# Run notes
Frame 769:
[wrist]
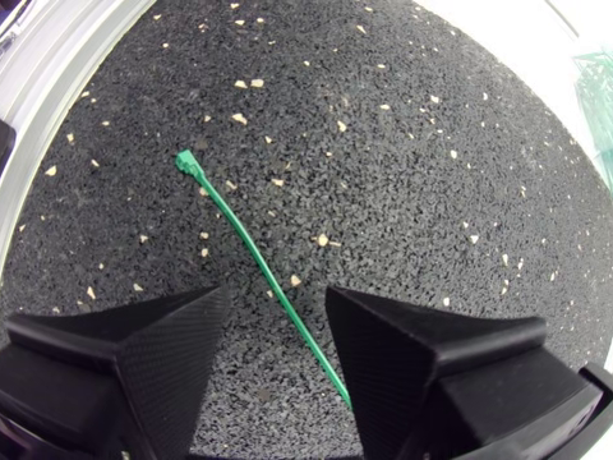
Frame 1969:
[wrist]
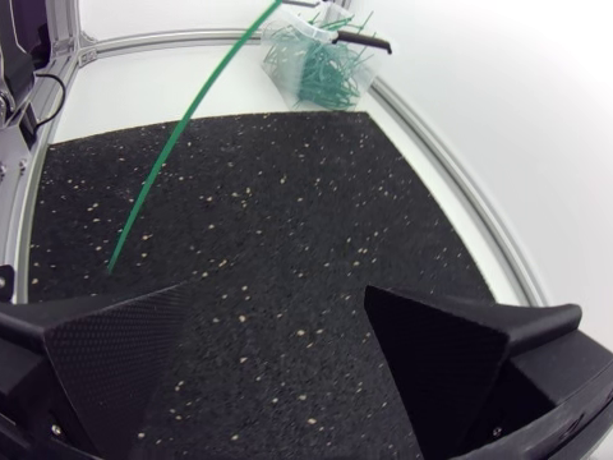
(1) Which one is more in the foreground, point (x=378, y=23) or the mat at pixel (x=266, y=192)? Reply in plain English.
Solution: Should be the mat at pixel (x=266, y=192).
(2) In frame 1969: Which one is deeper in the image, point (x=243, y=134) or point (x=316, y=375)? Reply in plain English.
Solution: Point (x=243, y=134) is further away.
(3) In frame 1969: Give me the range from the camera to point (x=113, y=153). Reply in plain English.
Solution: About 0.327 m.
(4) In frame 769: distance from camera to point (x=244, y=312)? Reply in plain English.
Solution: Close to 0.122 m.
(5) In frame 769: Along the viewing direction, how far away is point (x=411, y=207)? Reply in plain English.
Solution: Close to 0.141 m.
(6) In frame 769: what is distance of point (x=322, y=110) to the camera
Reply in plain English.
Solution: Estimated at 0.138 m.
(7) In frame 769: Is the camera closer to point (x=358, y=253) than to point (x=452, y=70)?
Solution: Yes
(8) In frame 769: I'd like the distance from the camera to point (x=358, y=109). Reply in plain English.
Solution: I'd say 0.142 m.
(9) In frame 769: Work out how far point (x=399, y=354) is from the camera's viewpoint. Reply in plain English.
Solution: It's about 0.067 m away.
